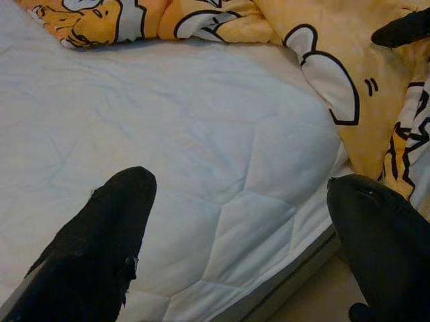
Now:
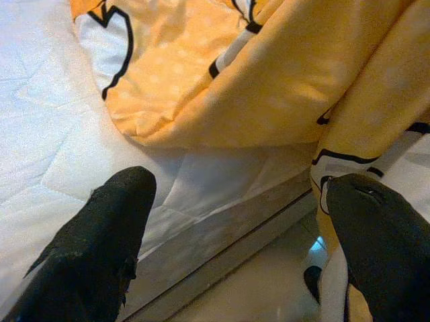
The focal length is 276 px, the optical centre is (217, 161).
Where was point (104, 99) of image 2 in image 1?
hidden
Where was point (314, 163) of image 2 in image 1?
hidden
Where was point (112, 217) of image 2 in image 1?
on the gripper
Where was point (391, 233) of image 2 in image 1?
on the gripper
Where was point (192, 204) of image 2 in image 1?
[229, 274]
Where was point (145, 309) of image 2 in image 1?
out of view
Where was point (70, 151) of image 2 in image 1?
hidden
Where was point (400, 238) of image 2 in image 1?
on the gripper
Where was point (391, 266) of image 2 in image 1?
on the gripper
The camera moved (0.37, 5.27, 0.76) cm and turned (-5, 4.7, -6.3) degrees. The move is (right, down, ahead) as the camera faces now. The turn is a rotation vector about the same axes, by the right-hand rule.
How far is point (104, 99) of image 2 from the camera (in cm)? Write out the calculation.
Same point in image 1: hidden, so can't triangulate
Depth by eye ≈ 29.4 cm
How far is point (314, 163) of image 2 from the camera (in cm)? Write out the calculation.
Same point in image 1: hidden, so can't triangulate
Depth by eye ≈ 25.6 cm
